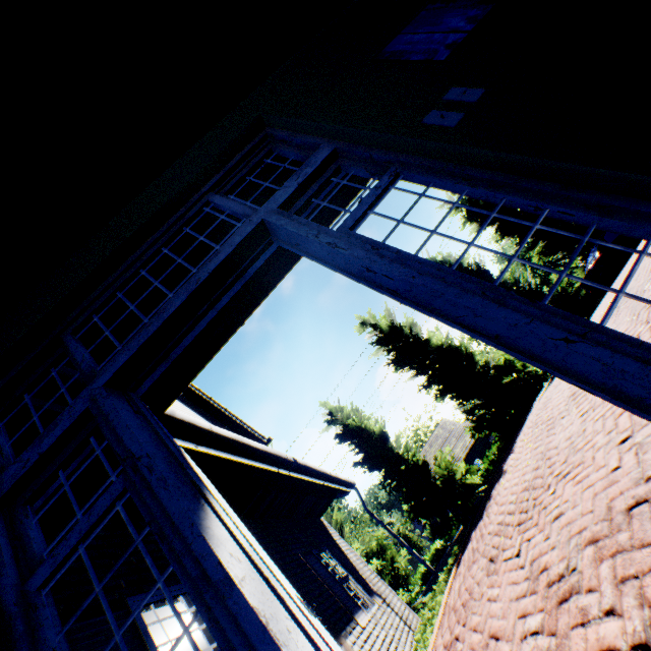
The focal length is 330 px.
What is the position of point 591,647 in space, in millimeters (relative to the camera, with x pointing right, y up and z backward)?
(1401, -1696, -1715)

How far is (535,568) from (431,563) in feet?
104

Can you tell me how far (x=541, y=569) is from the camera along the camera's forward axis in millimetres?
2881

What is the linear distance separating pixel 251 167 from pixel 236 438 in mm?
3443

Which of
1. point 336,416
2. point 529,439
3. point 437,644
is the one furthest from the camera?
point 336,416

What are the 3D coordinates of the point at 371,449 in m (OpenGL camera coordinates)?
(2.33, -6.23, -16.41)

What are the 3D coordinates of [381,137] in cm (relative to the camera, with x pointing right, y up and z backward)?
(30, 99, -171)

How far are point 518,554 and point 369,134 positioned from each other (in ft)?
15.1

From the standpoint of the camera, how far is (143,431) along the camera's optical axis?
1381 mm

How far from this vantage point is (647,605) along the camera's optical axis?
1518 mm

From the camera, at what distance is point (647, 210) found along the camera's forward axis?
3.77 feet

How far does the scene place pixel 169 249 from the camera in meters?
2.11

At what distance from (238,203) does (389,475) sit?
16366 millimetres

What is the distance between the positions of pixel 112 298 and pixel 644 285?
6974mm

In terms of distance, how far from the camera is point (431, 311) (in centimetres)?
130

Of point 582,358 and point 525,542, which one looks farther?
point 525,542

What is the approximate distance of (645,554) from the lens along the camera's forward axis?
5.66ft

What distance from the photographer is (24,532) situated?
1360 millimetres

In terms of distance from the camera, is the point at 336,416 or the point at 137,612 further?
the point at 336,416

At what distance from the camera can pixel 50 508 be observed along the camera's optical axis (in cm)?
275

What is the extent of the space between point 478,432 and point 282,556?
42.3ft

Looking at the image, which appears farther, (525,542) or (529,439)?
(529,439)

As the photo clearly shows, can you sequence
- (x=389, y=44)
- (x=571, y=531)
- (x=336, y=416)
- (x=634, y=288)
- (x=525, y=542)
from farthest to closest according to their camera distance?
(x=336, y=416), (x=634, y=288), (x=525, y=542), (x=571, y=531), (x=389, y=44)
